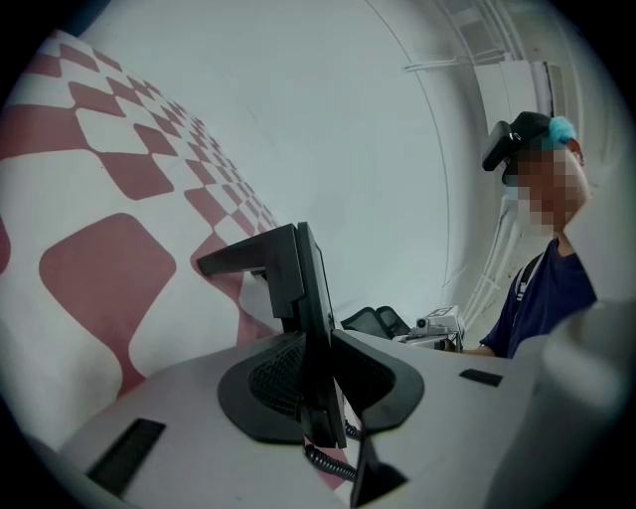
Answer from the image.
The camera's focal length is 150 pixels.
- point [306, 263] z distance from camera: 11 centimeters
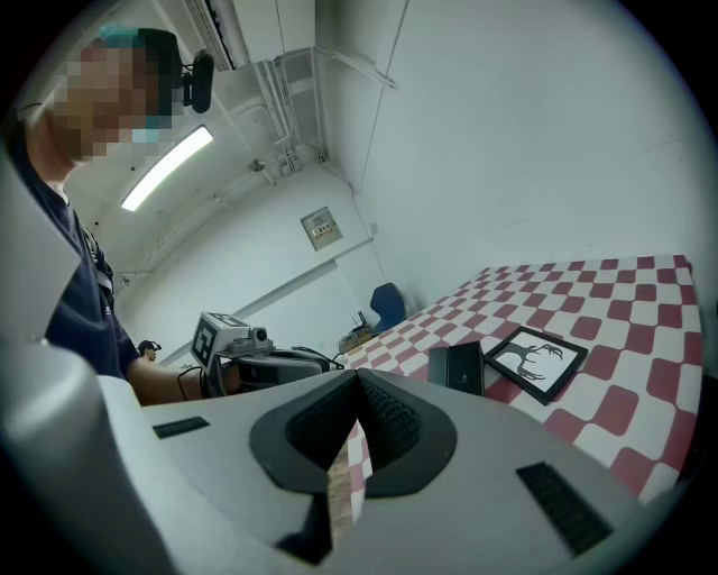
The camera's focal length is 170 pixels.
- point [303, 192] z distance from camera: 244 centimeters
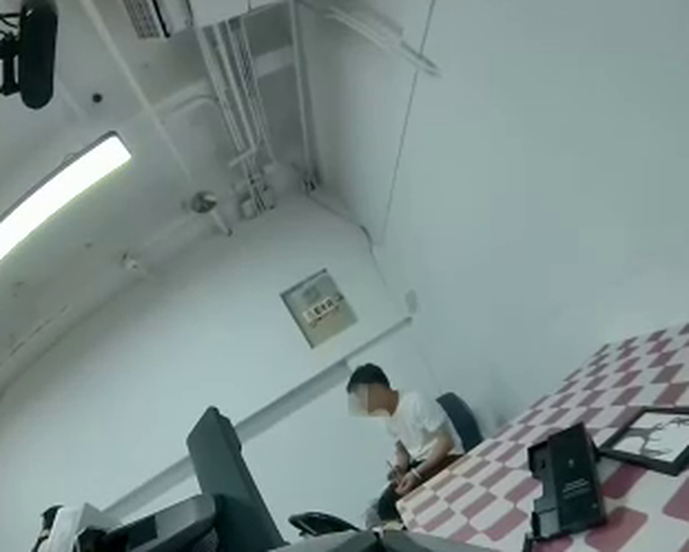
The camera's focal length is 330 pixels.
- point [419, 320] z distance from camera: 281 centimeters
